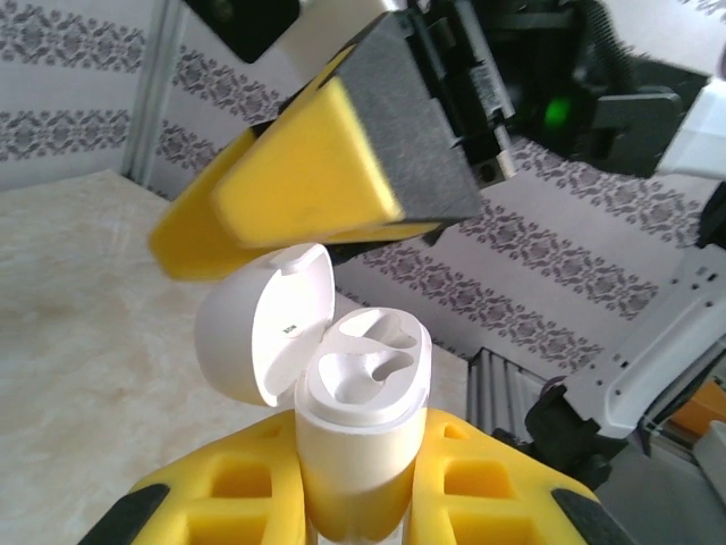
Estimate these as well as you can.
### The white charging case at <357, 420> — depth? A rough figure will do. Tell me briefly.
About 0.06 m.

### The spot at pixel <331, 116> — depth? A rough figure will do. Tell me briefly.
About 0.10 m.

### The spot at pixel <470, 211> — depth? A rough figure will do. Tell me briefly.
About 0.13 m.

### The spot at pixel <408, 192> — depth? A rough figure will do. Tell me briefly.
About 0.11 m.

### The spot at pixel <212, 245> — depth? A rough figure will do. Tell me briefly.
About 0.14 m.

### The spot at pixel <108, 244> — depth? A rough figure will do. Tell me briefly.
About 0.60 m.

### Work out how far the spot at pixel <498, 313> is from the camera's viewpoint. A rough figure will do. Answer in a sentence.
I'd estimate 0.78 m.

### How far back from the lens is the spot at pixel <320, 105>? A rough figure will do. Answer in a sentence.
I'd estimate 0.10 m.

